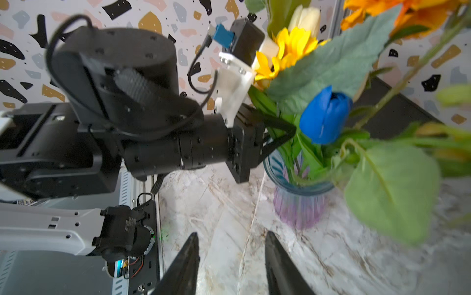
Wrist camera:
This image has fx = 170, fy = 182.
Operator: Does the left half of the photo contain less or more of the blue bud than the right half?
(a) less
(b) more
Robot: (a) less
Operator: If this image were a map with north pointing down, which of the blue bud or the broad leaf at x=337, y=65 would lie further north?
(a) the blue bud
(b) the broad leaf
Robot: (a) the blue bud
